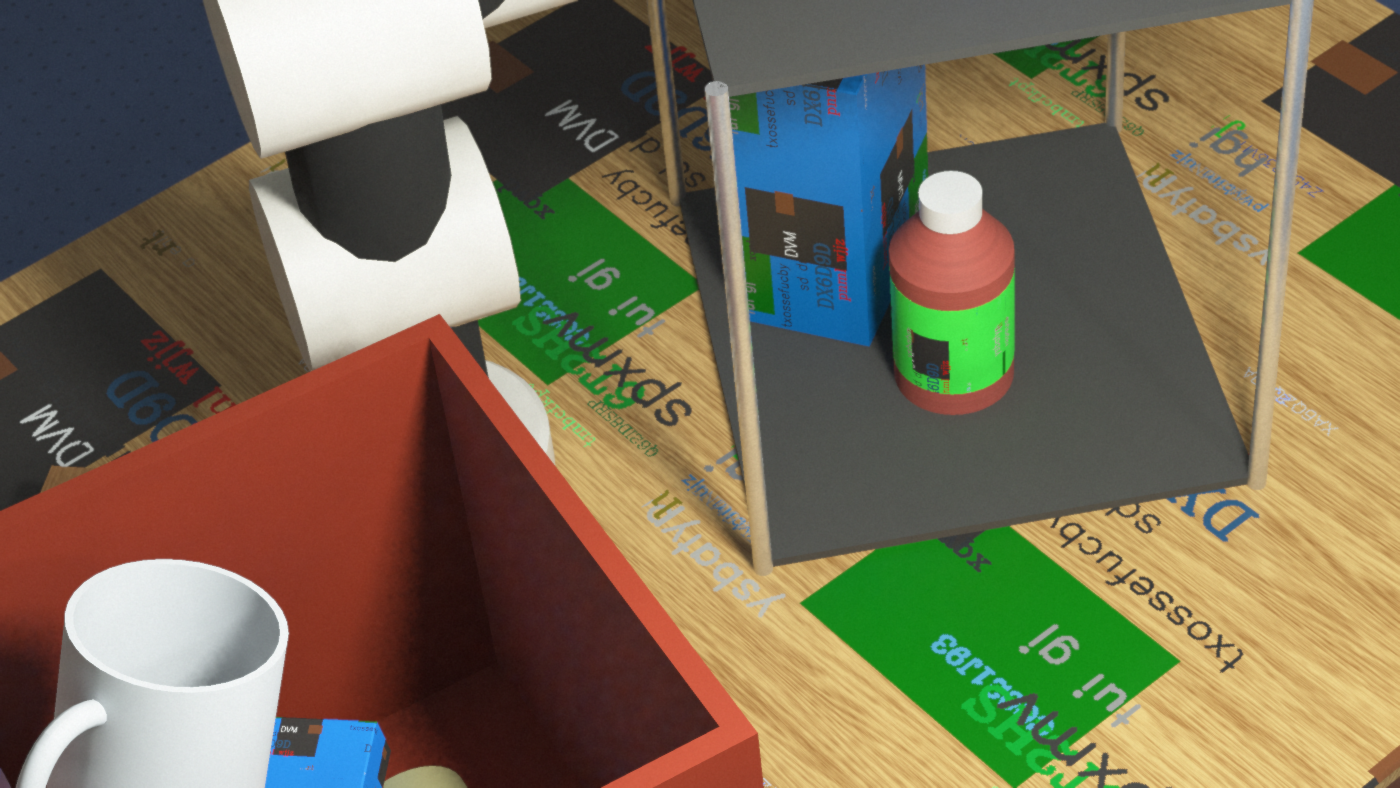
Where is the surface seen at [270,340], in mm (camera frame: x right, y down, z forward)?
(-227, -28, 1491)

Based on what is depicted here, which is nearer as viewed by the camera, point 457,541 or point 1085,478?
point 457,541

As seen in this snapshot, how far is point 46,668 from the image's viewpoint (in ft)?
3.848

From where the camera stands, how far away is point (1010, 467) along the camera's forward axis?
1.380 metres

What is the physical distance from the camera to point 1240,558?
133.6 centimetres

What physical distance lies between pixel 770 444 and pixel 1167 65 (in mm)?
360

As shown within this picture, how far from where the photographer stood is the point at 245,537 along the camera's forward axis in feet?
3.890

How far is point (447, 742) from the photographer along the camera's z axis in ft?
4.247

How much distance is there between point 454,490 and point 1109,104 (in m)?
0.491

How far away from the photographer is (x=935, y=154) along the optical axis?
5.061 ft

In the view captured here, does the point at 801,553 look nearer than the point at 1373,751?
No

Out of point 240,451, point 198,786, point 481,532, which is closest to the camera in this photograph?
point 198,786

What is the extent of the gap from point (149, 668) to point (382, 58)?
0.855 ft

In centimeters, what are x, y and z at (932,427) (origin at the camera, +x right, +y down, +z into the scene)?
(11.6, 1.7, 140.3)

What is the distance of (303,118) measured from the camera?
1144mm

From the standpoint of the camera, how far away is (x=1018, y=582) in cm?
133.7

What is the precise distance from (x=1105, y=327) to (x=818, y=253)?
0.512 ft
